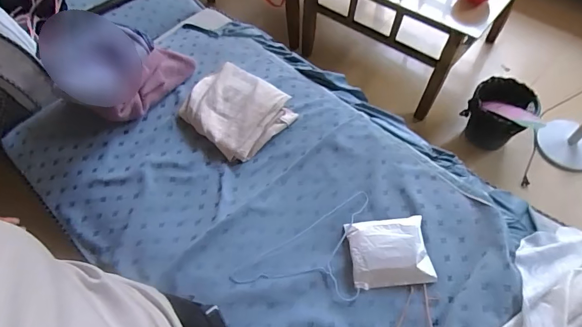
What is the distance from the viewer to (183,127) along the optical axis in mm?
1212

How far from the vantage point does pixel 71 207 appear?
42.44 inches

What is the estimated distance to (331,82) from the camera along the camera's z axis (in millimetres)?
1316

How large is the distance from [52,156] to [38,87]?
11.59 inches

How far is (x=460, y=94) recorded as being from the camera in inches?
82.47

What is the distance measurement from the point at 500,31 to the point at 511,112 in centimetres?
74.9

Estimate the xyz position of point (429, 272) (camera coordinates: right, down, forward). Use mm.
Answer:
(326, 258, 904)

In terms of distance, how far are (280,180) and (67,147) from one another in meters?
0.680

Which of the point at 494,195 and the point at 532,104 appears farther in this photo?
the point at 532,104

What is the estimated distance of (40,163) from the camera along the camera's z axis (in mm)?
1193

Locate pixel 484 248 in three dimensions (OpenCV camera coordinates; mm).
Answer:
(474, 208, 941)

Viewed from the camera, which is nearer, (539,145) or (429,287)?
(429,287)

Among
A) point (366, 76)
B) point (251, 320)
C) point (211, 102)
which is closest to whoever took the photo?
point (251, 320)

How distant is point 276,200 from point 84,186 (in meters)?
0.564

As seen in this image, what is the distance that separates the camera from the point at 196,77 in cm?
132.5

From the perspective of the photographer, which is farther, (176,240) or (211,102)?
(211,102)

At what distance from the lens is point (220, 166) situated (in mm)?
1132

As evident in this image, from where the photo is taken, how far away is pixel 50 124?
1289 mm

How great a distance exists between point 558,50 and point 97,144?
2.225 metres

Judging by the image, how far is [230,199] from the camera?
41.67 inches

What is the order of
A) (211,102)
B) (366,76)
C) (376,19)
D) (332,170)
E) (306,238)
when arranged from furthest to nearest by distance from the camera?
(376,19), (366,76), (211,102), (332,170), (306,238)

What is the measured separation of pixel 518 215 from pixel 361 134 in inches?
18.74

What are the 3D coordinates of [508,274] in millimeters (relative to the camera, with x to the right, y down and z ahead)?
(484, 248, 853)
